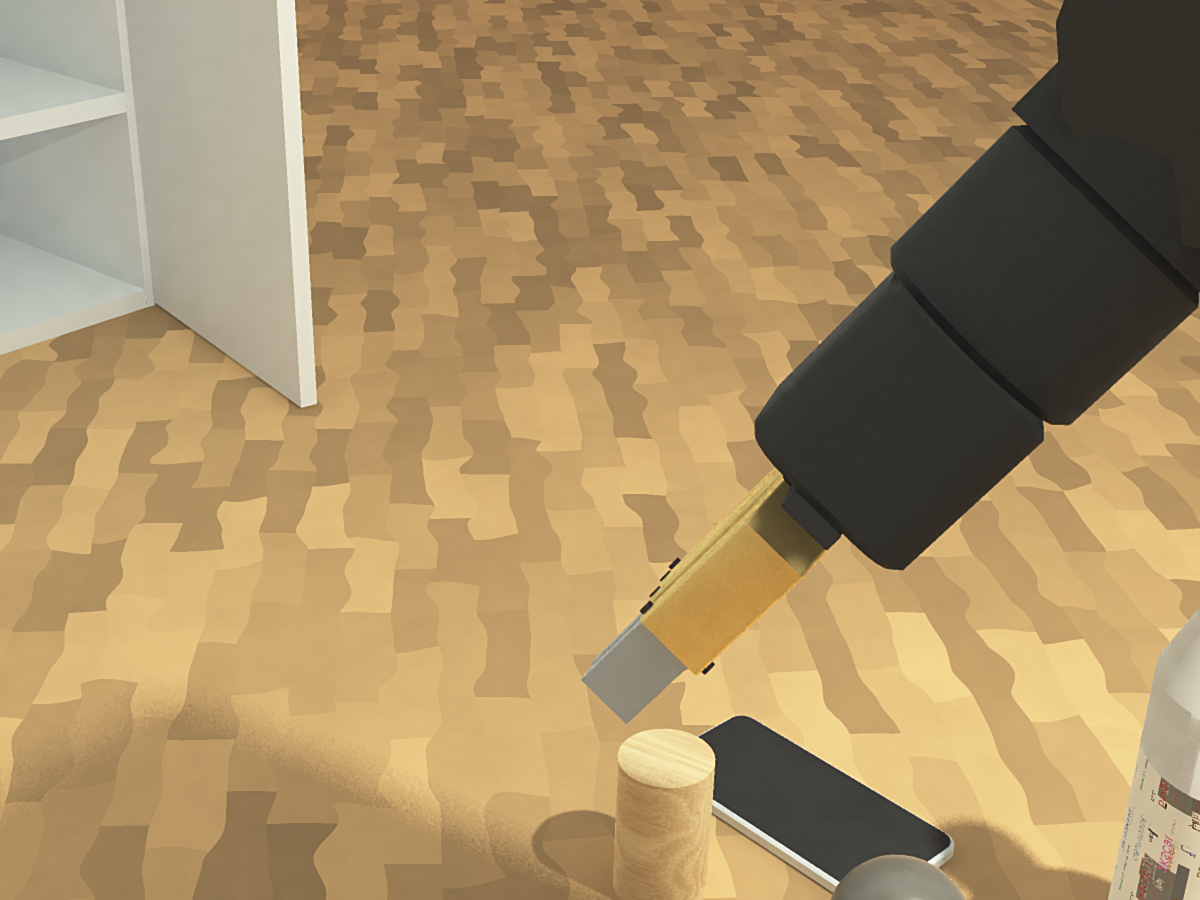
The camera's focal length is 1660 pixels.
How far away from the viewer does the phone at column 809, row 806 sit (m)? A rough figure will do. It's 0.87 m away.
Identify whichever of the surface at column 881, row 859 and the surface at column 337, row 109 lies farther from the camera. I'd go with the surface at column 337, row 109.
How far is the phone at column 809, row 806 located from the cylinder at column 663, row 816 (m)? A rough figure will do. 0.12 m
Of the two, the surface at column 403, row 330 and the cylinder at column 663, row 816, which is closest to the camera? Pretty sure it's the cylinder at column 663, row 816.
